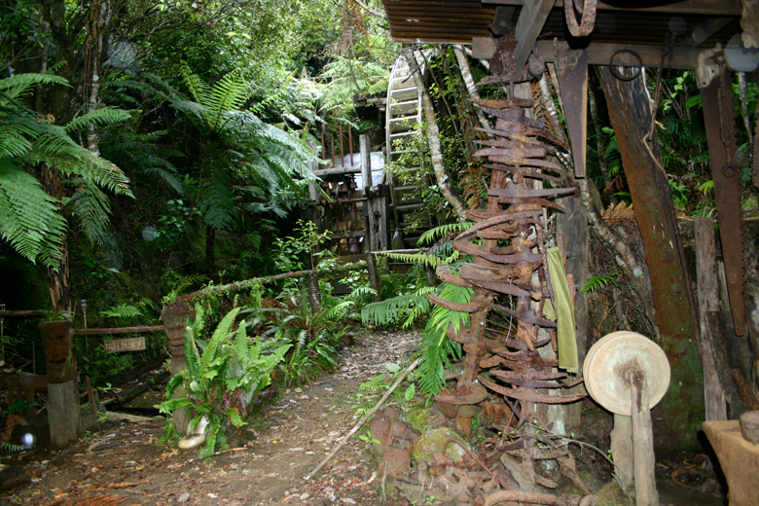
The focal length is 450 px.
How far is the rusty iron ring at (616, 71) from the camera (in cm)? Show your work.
Endpoints: (608, 65), (642, 65)
Actual size ≈ 22.6 cm
Size in the image = 642 − 608 = 34 px
Distance from the camera = focal length × actual size ÷ size in the image = 450 × 22.6 ÷ 34 = 299.1 cm
